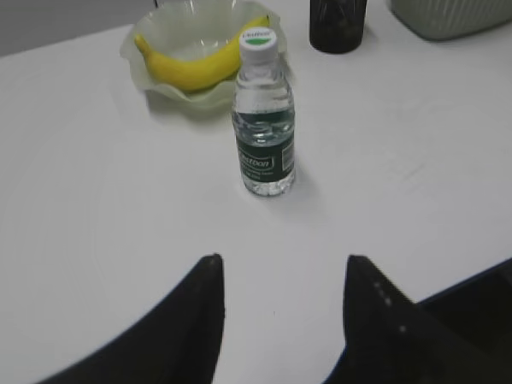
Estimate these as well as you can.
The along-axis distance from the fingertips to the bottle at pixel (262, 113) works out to 256 millimetres.
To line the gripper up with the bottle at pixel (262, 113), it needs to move 14 millimetres left.
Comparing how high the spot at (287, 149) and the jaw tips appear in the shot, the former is higher.
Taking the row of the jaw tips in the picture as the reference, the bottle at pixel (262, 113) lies above it.
